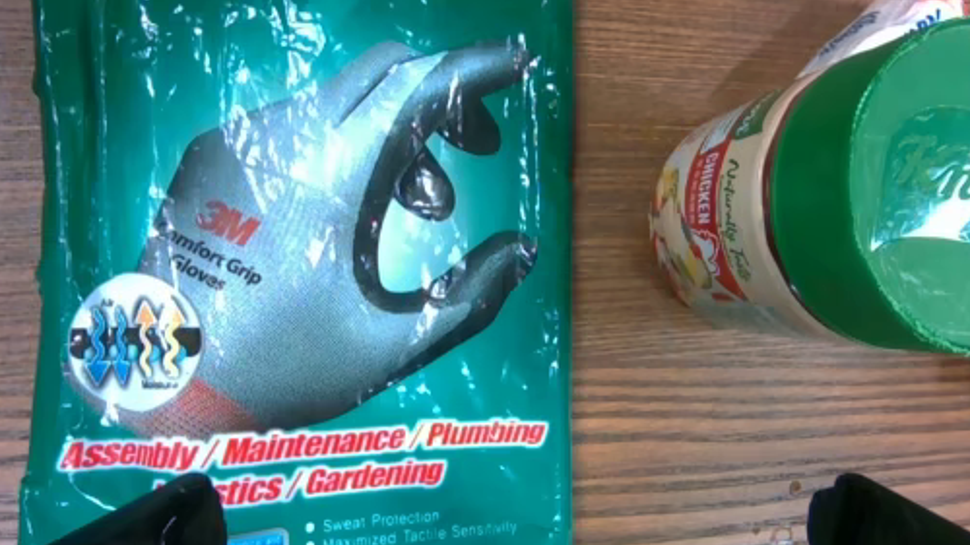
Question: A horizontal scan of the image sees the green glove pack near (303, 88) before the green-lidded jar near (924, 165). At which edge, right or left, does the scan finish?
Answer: right

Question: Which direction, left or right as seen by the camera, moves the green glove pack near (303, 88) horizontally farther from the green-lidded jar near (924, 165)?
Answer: left

